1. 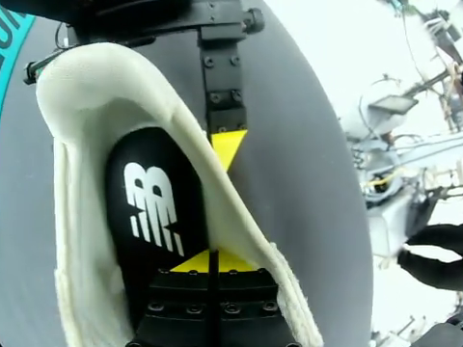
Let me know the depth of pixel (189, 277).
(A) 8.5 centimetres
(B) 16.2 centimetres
A
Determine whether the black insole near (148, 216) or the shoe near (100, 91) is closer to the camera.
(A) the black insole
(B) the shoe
B
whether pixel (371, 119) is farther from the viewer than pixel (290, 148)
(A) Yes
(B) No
A
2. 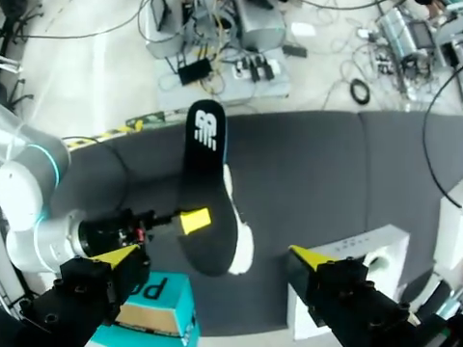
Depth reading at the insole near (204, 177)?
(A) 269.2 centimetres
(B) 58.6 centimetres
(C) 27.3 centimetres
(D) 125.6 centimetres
C
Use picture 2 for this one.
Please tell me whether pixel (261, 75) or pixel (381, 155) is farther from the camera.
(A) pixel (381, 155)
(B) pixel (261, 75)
B
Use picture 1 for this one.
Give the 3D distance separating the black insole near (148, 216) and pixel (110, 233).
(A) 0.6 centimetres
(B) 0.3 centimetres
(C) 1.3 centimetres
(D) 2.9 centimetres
D
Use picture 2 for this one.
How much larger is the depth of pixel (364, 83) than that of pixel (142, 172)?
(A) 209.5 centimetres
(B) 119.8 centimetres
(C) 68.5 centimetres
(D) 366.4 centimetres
C
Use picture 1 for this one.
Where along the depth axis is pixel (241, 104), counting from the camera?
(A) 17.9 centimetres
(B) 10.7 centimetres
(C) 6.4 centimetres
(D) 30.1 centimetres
B
